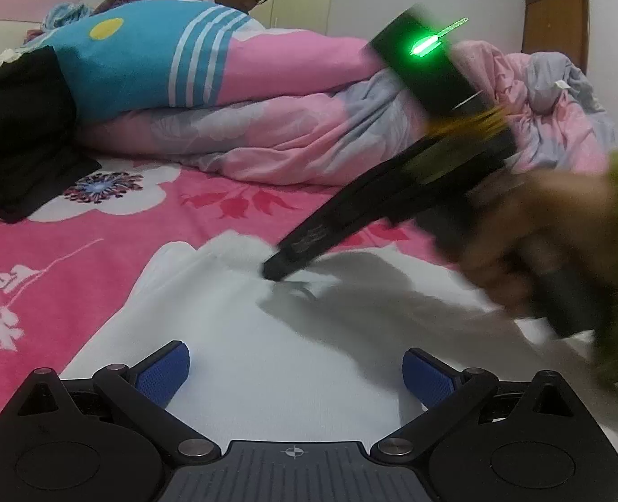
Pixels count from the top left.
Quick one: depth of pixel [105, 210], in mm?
Roughly 319 millimetres from the viewpoint.
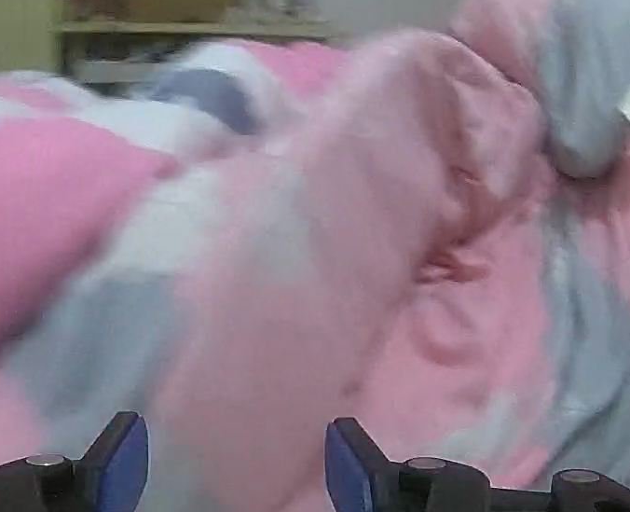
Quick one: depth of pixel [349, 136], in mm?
Roughly 431 millimetres from the viewpoint.
